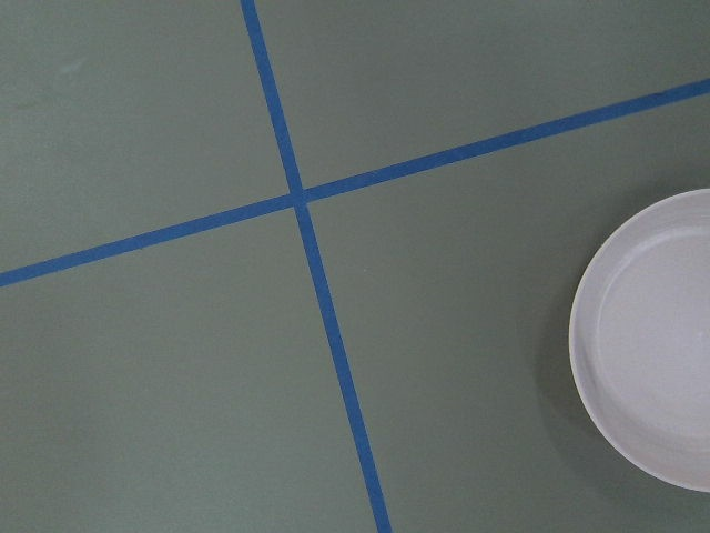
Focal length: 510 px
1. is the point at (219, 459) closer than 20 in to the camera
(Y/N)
Y.
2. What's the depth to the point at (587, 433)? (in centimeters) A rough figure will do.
37 cm.
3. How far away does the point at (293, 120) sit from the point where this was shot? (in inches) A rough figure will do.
15 in.
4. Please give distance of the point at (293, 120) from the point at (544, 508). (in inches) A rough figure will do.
13 in.
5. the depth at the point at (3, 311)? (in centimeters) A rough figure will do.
39 cm.
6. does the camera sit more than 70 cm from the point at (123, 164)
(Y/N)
N.
